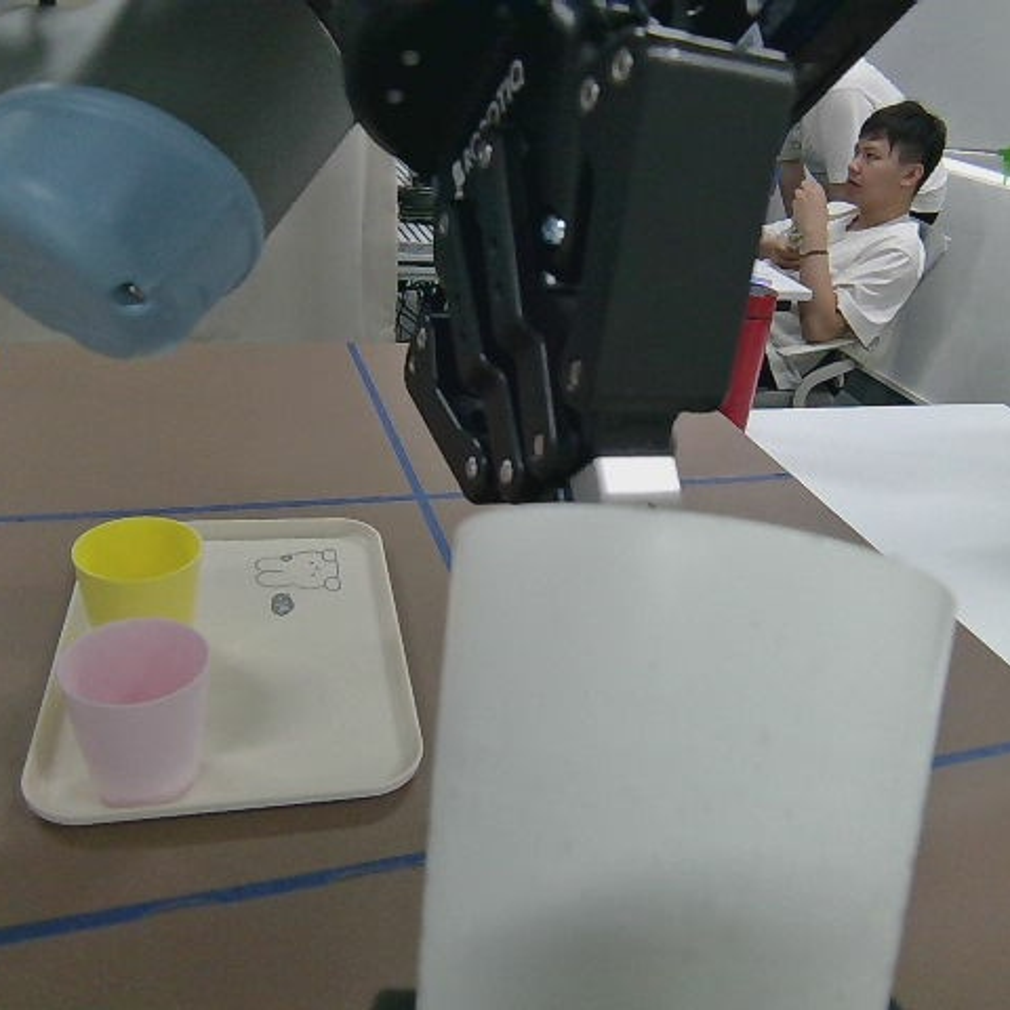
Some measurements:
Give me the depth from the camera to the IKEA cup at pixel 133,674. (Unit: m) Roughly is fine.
Depth: 0.56 m.
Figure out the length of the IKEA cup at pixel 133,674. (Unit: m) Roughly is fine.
My estimate is 0.10 m.
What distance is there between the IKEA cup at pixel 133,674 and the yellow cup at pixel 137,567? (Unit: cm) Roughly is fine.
About 11 cm apart.
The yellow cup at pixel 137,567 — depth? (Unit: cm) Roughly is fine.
It's roughly 65 cm from the lens.
